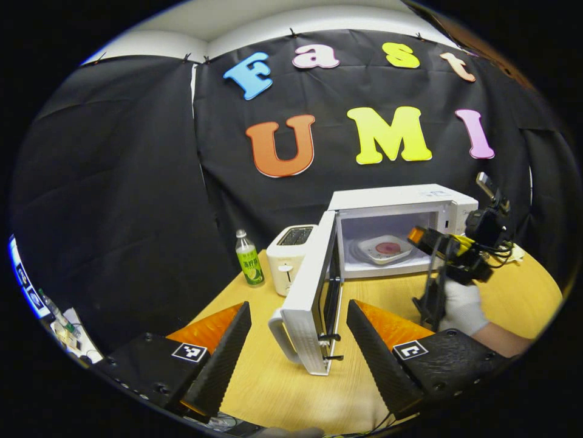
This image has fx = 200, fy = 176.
Query: Between the open door at (x=310, y=298) and the toaster at (x=291, y=255), which is at greater depth?
(A) the open door
(B) the toaster
Result: B
Query: What's farther from the viewpoint: the spot at pixel (x=163, y=249) or the spot at pixel (x=303, y=337)?
(A) the spot at pixel (x=303, y=337)
(B) the spot at pixel (x=163, y=249)
Result: B
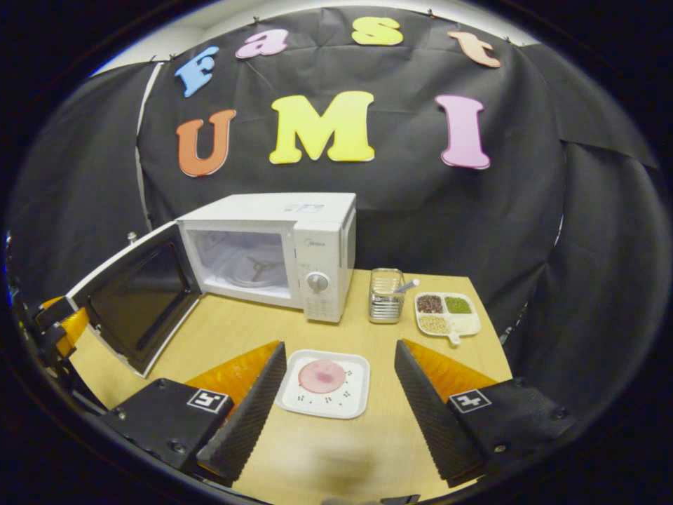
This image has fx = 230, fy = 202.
Query: Between the ridged metal cup at (x=385, y=299) and the spot at pixel (x=328, y=178), which is at greater depth?
(A) the spot at pixel (x=328, y=178)
(B) the ridged metal cup at (x=385, y=299)
Result: A
Query: What's farther from the viewpoint: the spot at pixel (x=474, y=340) or the square white plate at (x=354, y=400)?
(A) the square white plate at (x=354, y=400)
(B) the spot at pixel (x=474, y=340)
Result: B
